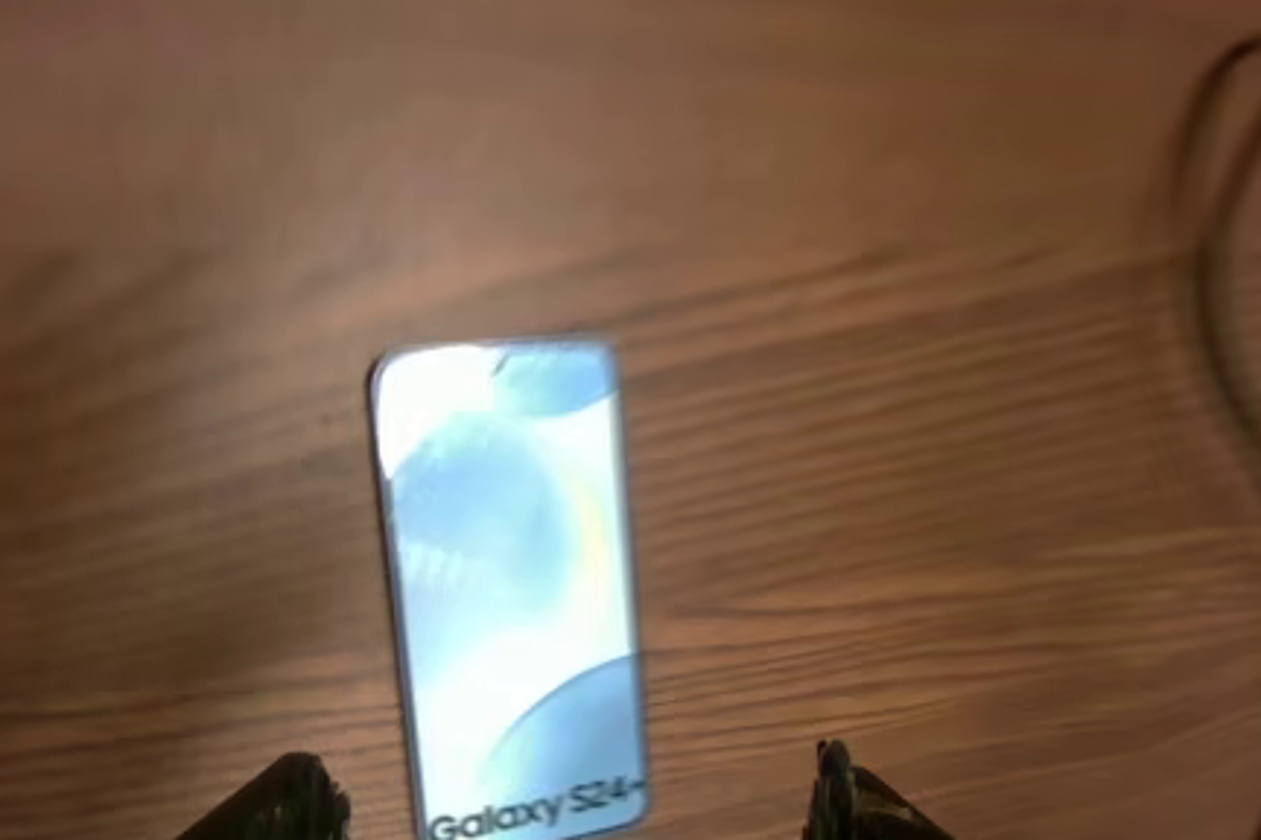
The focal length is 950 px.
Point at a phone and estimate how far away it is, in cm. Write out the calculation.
Location: (500, 456)
Opposite edges: (396, 611), (632, 591)
Apparent span = √((632 - 396)² + (611 - 591)²) = 237 px
Actual span ≈ 7.4 cm
Depth = focal length · actual span / apparent span = 950 · 7.4 / 237 = 29.7 cm
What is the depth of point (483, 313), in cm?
29.0
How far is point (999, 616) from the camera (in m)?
0.369
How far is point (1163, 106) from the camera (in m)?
0.382
